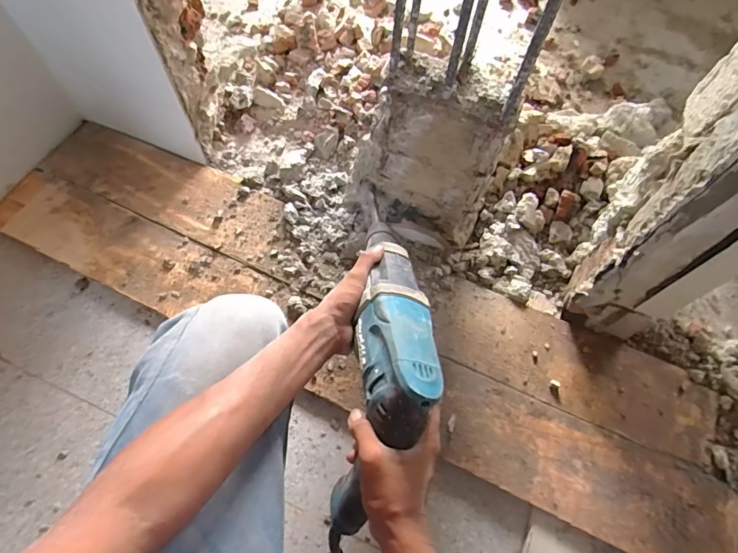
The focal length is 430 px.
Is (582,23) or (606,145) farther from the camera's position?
(582,23)

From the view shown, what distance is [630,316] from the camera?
0.676 meters

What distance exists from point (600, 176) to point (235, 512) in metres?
0.818

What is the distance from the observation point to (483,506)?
652 mm

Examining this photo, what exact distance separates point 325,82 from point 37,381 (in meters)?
0.790

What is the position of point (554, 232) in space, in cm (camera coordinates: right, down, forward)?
(35.3, -8.4, 83.1)

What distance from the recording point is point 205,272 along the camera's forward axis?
2.574ft

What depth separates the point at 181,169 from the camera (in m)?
0.890

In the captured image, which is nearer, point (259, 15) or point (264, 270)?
point (264, 270)

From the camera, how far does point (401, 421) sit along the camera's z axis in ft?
1.253

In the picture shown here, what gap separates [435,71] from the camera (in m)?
0.587

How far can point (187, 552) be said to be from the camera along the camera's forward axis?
36.5 centimetres

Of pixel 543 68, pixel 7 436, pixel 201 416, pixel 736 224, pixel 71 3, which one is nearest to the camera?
pixel 201 416

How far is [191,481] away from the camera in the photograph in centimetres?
33.7

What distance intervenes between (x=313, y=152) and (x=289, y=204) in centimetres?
16.1

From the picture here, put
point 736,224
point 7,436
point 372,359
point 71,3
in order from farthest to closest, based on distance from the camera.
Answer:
point 71,3, point 7,436, point 736,224, point 372,359

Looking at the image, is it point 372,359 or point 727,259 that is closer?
point 372,359

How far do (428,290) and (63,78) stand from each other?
32.01 inches

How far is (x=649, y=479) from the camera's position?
2.095ft

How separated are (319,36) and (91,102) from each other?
1.674ft

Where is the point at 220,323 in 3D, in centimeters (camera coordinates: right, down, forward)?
(-15.8, 4.9, 45.6)

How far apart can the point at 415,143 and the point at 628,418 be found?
0.540 meters

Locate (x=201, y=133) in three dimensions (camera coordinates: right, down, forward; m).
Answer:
(-0.335, -0.287, 0.863)
